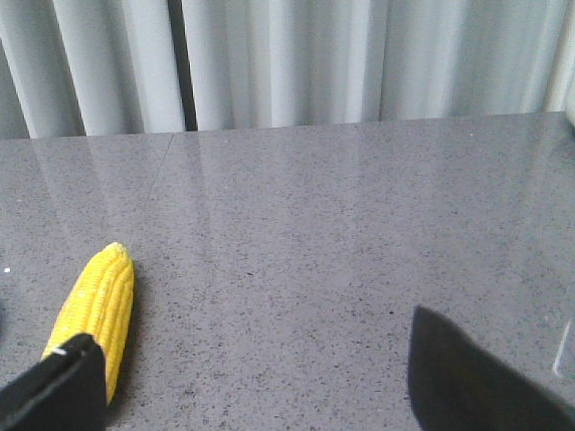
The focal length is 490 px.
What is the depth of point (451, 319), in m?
0.383
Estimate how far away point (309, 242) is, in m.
0.483
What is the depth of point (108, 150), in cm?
70.6
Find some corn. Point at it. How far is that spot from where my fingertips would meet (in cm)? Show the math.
Where the fingertips would meet: at (263, 365), depth ≈ 11.7 cm
Corn: at (96, 308), depth ≈ 35.0 cm
Ahead = object depth − fingertip depth = 35.0 − 11.7 = 23.3 cm
Right of the fingertips ≈ -11.2 cm
Down from the fingertips ≈ 2.4 cm
Distance = √(ahead² + right² + down²) = √(23.3² + (-11.2)² + 2.4²) = 26.0 cm
